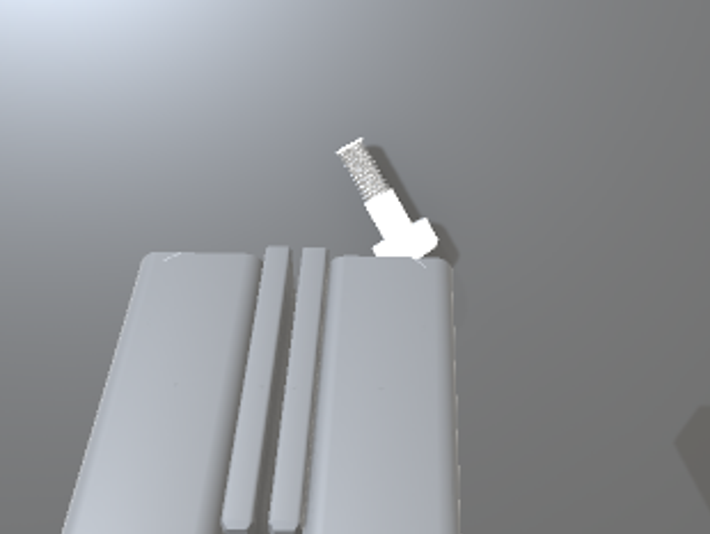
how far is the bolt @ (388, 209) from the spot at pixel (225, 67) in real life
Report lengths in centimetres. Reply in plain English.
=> Straight-line distance, the spot at pixel (225, 67) to the bolt @ (388, 209): 5.6 centimetres.
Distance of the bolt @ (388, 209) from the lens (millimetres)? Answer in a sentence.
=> The depth of the bolt @ (388, 209) is 240 millimetres.
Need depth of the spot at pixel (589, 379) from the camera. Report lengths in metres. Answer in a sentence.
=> Seen from the camera, the spot at pixel (589, 379) lies at a depth of 0.253 metres.
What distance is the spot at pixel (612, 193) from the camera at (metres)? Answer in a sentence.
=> The spot at pixel (612, 193) appears at a camera distance of 0.245 metres.
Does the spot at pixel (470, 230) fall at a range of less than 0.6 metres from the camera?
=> Yes.
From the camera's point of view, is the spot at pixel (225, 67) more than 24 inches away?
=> No.
